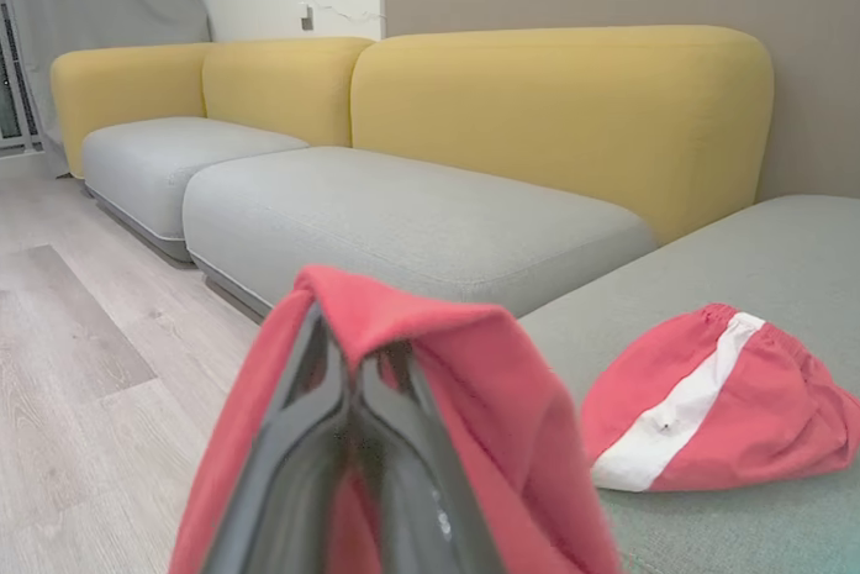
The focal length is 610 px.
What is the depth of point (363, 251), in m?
1.090
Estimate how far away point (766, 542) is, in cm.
41.4
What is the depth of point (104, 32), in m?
3.322
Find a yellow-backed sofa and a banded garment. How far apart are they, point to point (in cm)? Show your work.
Yellow-backed sofa: at (557, 114), depth ≈ 136.3 cm
Banded garment: at (713, 422), depth ≈ 45.9 cm
Difference in the image plane ≈ 45.4 cm
Depth difference = 136.3 − 45.9 = 90.4 cm
Total distance = √(difference in the image plane² + depth difference²) = √(45.4² + 90.4²) = 101.2 cm
